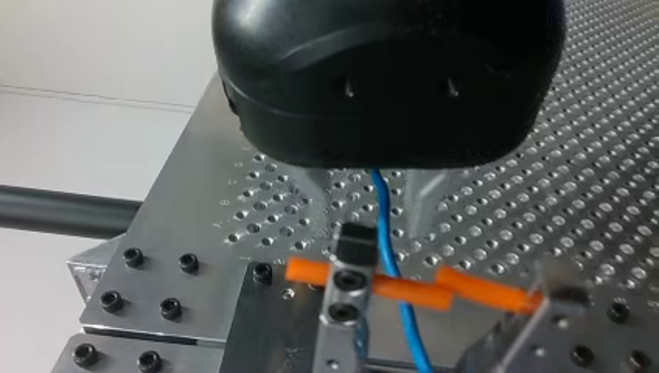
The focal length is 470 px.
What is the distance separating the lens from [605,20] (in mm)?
620

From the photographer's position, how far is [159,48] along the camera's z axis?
57.07 inches

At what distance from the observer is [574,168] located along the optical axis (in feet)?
1.207

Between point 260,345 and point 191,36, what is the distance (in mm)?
1366

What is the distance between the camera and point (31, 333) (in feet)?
3.289

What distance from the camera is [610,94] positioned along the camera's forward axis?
467 millimetres

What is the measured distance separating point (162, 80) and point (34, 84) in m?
0.433

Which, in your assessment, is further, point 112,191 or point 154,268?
point 112,191

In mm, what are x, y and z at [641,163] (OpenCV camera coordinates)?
(247, -26, 381)

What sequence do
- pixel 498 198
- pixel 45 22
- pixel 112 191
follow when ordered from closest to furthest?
pixel 498 198
pixel 112 191
pixel 45 22

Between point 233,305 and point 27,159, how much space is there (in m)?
1.381

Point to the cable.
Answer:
(387, 246)

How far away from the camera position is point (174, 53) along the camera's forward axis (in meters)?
1.456

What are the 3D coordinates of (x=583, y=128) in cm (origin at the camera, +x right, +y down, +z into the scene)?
(21.8, -6.0, 41.4)

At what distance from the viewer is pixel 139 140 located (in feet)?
4.795

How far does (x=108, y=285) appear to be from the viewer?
251 millimetres

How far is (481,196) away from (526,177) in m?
0.046
